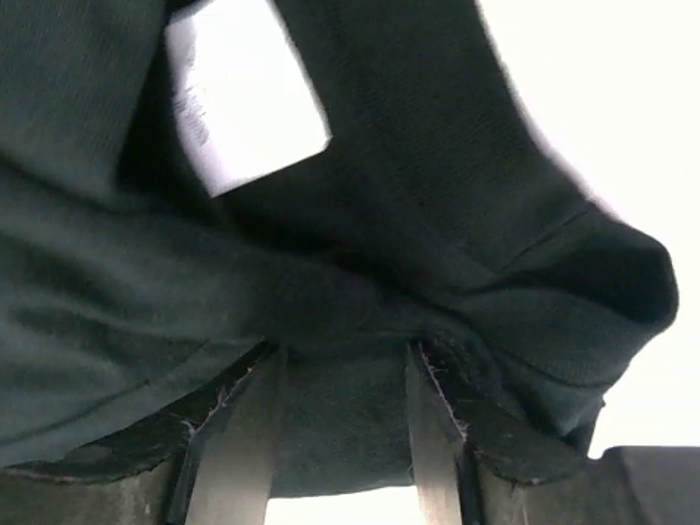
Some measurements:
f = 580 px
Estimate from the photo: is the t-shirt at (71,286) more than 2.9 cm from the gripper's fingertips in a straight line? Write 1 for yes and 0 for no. 1
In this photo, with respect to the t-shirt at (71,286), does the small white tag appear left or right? right
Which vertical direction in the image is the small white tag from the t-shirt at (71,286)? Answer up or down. up
